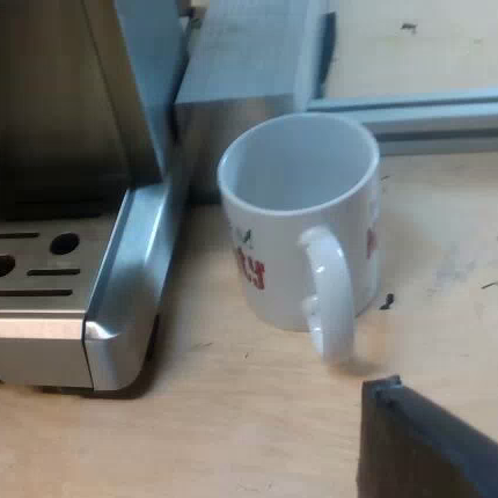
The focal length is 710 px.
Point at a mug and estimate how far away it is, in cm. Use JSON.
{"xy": [305, 219], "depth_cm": 34.0}
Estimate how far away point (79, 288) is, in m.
0.397
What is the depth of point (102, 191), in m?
0.454
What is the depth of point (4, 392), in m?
0.434
